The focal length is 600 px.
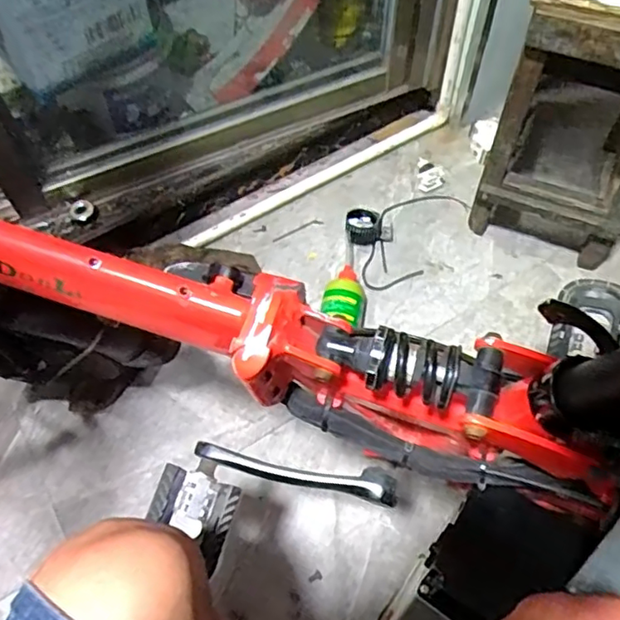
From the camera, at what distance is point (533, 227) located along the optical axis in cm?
100.3

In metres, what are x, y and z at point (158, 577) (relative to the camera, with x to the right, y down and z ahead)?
(-0.086, 0.151, 0.343)

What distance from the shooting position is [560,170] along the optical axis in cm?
107.4

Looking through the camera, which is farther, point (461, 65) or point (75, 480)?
point (461, 65)

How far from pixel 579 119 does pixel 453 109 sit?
0.21 meters

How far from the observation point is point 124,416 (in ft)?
2.77

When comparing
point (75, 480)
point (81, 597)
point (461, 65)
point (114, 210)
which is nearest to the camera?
point (81, 597)

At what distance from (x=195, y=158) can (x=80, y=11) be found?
0.27 metres

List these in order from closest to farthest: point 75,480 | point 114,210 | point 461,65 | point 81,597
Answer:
point 81,597 < point 75,480 < point 114,210 < point 461,65

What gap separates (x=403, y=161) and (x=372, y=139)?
7.3 cm

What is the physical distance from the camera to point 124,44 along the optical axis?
85.3 centimetres

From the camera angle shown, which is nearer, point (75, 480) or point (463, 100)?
point (75, 480)

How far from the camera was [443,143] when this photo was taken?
1092 mm

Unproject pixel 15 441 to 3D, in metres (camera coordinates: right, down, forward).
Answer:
(-0.401, 0.180, 0.819)

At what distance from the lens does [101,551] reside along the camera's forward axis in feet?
1.14

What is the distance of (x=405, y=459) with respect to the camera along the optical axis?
0.45m

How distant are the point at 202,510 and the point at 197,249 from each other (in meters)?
0.53

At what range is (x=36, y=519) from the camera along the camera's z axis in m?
0.78

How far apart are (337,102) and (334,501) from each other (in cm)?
65.9

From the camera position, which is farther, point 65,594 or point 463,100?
point 463,100

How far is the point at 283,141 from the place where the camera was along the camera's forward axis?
3.374 feet

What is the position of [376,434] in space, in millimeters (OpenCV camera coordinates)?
(50, 94, 457)

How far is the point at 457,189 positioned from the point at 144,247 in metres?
0.54
